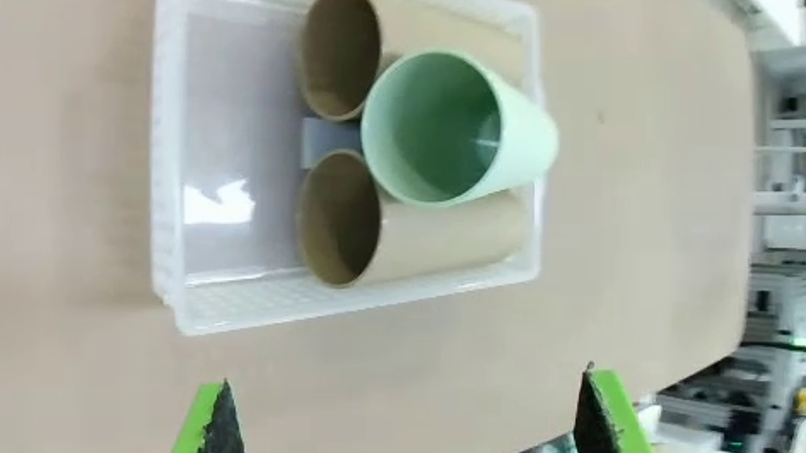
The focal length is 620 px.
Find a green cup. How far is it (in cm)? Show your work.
Pixel: (453, 129)
Opposite edges: (460, 52), (460, 204)
Span in pixels = 204 - 52 = 152 px
Actual span ≈ 8.3 cm
Distance = focal length * actual span / span in pixels = 620 * 8.3 / 152 = 33.9 cm
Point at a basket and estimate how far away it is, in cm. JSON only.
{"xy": [214, 137], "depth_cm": 37.8}
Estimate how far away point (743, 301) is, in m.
1.001
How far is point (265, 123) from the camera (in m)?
0.400
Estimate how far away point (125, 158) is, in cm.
34.1
